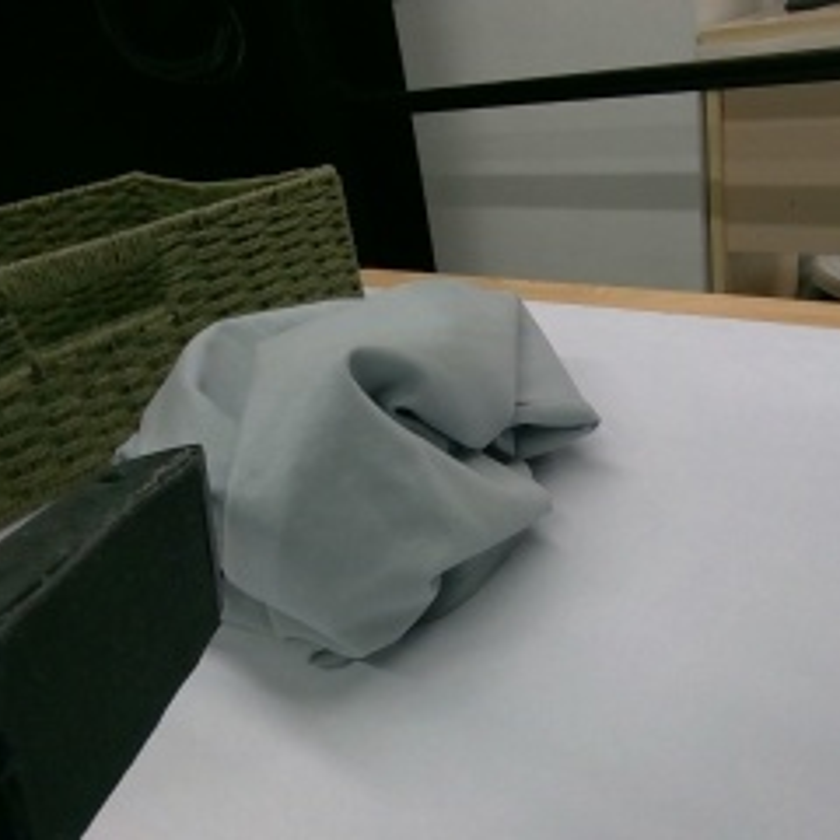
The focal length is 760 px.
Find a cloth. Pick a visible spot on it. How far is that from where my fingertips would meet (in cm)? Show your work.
Where the fingertips would meet: at (576, 463), depth: about 11.2 cm
Cloth: at (372, 407), depth: about 25.0 cm
Ahead = object depth - fingertip depth = 25.0 - 11.2 = 13.8 cm
Right of the fingertips: about -5.6 cm
Down from the fingertips: about -1.0 cm
Distance = sqrt(ahead^2 + right^2 + down^2) = sqrt(13.8^2 + (-5.6)^2 + (-1.0)^2) = 14.9 cm
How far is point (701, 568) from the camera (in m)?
0.28
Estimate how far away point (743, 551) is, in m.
0.29
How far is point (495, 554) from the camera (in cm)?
30.4
